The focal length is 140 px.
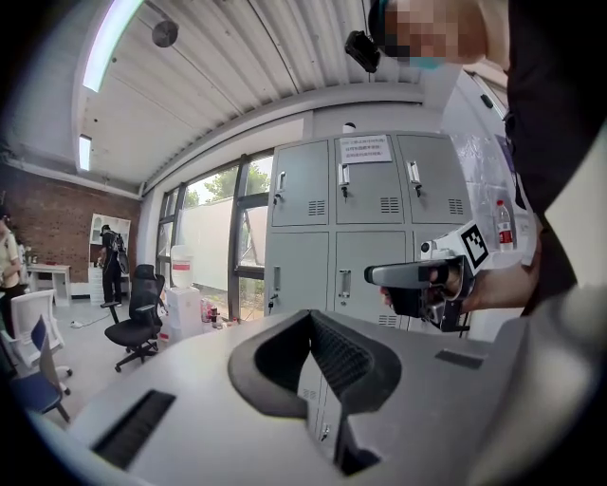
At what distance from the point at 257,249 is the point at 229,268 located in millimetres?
394

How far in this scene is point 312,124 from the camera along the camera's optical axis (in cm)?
113.8

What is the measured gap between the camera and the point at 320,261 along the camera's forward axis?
56.6 centimetres

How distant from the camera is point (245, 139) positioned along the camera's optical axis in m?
1.41

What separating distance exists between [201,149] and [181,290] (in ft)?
6.19

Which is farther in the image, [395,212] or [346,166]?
[346,166]

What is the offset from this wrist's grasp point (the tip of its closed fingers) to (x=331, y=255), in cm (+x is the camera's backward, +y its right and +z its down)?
(-44.4, 8.9, -0.2)

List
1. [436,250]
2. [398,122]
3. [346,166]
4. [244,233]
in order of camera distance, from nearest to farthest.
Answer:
[436,250]
[346,166]
[398,122]
[244,233]

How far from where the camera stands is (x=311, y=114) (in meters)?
1.15

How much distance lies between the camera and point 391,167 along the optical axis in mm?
509

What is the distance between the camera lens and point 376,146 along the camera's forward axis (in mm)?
531

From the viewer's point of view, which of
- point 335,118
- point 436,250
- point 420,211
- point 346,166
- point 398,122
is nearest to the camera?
point 436,250

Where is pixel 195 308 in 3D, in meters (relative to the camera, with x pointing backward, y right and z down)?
(-1.258, -1.205, 0.713)

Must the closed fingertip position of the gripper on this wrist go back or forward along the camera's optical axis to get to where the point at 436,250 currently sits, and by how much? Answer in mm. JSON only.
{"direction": "forward", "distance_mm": 66}

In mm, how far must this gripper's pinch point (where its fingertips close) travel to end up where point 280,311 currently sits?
558

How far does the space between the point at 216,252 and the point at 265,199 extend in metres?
0.98

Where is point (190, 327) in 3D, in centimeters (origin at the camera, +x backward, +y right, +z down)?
(-114.7, -123.8, 90.9)

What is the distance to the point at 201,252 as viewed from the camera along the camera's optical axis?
1.84m

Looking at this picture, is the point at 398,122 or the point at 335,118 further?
the point at 335,118

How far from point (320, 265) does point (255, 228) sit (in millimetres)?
1221

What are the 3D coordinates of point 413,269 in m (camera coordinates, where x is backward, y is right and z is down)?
(-0.154, 0.134, 0.033)

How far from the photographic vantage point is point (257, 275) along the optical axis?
144.4cm

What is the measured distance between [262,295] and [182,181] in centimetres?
270.4

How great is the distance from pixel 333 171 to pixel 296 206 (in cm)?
22.5

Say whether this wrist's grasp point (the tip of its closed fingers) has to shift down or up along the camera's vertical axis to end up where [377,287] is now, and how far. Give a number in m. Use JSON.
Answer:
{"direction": "down", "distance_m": 0.111}

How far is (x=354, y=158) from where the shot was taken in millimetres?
558

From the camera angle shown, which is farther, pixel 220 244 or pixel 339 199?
pixel 220 244
